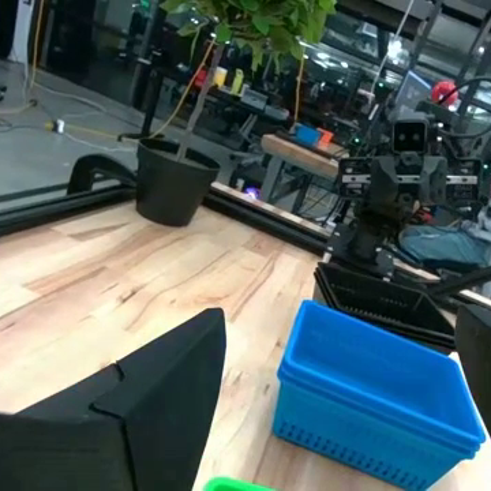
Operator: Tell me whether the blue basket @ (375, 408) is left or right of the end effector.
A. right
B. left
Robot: A. right
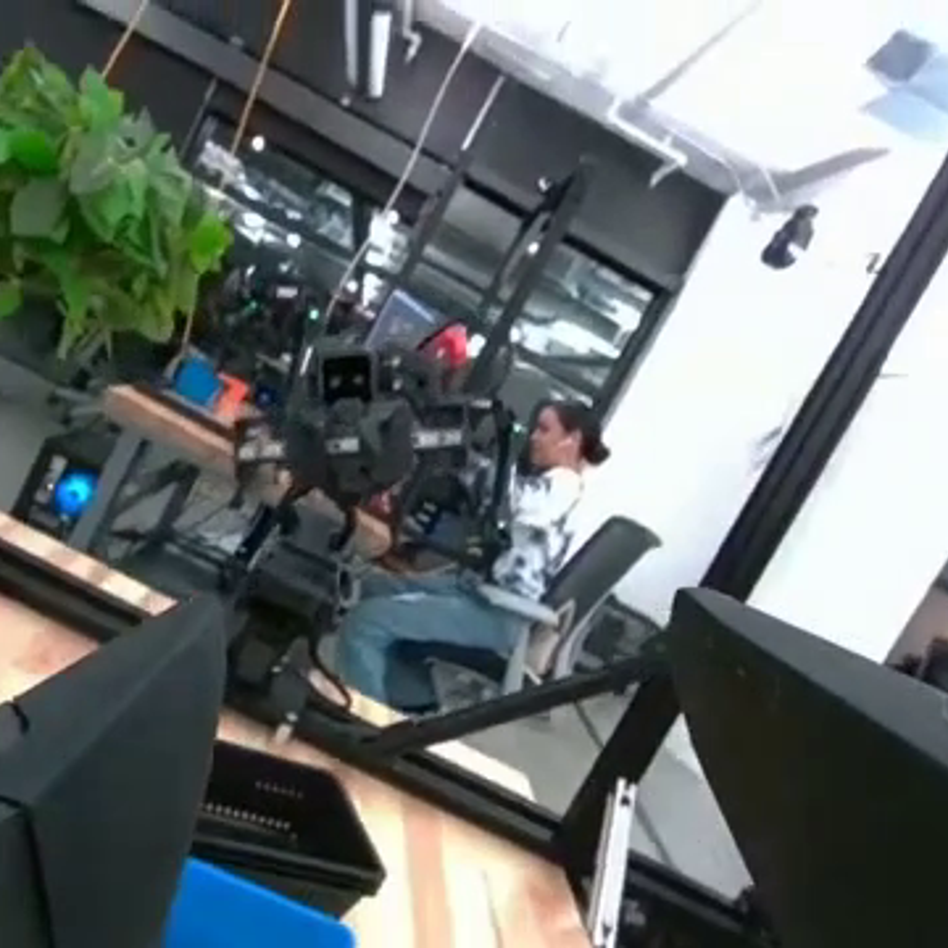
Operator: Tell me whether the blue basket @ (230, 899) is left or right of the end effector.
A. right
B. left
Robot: B. left
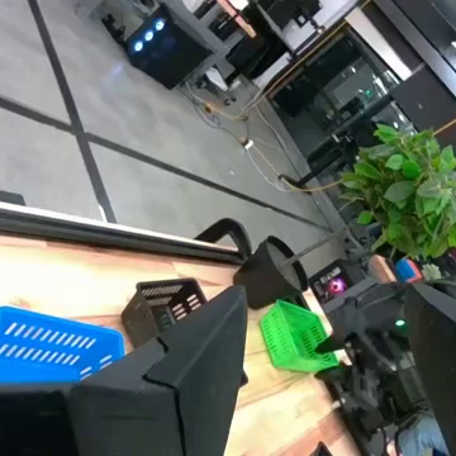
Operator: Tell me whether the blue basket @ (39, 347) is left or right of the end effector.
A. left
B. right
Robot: A. left
